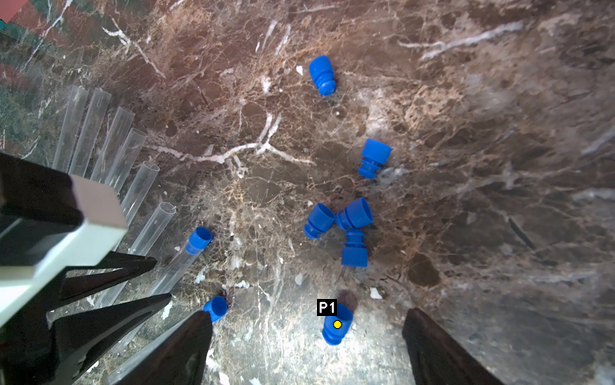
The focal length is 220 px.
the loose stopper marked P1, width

About 1.5 cm

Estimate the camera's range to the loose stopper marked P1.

About 12.5 cm

